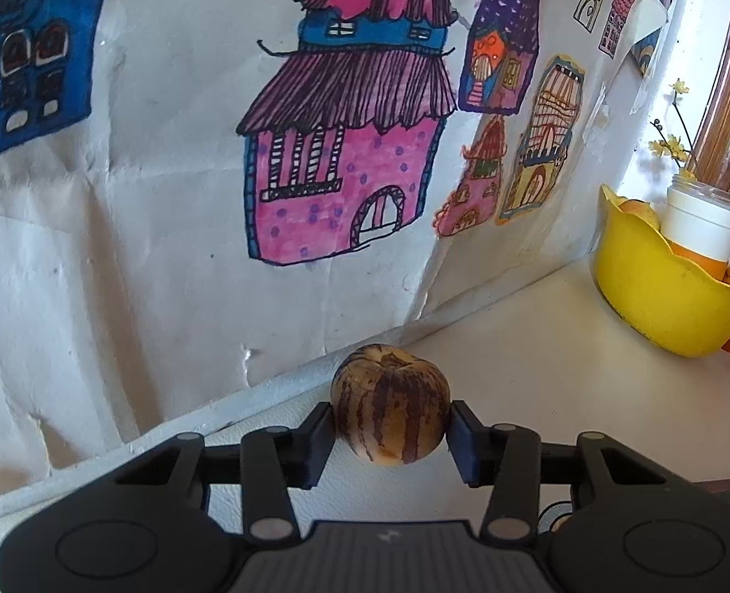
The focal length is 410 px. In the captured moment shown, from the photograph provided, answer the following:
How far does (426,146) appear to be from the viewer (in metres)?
0.139

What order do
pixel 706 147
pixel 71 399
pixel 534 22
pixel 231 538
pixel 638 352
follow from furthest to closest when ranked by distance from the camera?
pixel 706 147 > pixel 638 352 > pixel 534 22 > pixel 71 399 > pixel 231 538

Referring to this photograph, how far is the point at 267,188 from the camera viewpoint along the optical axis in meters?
0.110

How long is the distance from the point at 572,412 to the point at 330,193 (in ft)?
0.636

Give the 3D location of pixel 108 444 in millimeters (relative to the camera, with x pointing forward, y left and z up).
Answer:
(86, 68, -38)

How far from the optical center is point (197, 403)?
0.372 ft

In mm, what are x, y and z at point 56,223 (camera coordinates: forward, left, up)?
(71, 71, 17)

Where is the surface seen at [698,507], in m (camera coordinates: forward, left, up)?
(0.046, -0.059, -0.037)

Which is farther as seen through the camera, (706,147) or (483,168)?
(706,147)

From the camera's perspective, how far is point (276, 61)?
0.089 meters

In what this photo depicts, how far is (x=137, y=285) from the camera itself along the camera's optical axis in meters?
0.092

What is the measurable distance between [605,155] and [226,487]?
1.284ft

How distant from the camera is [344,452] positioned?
161mm

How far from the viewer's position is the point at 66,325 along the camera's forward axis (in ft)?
0.254

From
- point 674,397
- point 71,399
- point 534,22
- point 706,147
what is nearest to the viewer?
point 71,399

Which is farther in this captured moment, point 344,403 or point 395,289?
point 395,289

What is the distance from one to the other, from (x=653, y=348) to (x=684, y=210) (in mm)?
133

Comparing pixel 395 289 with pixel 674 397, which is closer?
pixel 395 289

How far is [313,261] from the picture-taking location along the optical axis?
0.441 ft

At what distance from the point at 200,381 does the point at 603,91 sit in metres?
0.304

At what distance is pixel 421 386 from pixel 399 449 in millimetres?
24

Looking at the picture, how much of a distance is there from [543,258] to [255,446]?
1.049 ft

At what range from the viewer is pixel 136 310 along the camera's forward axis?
0.093 meters
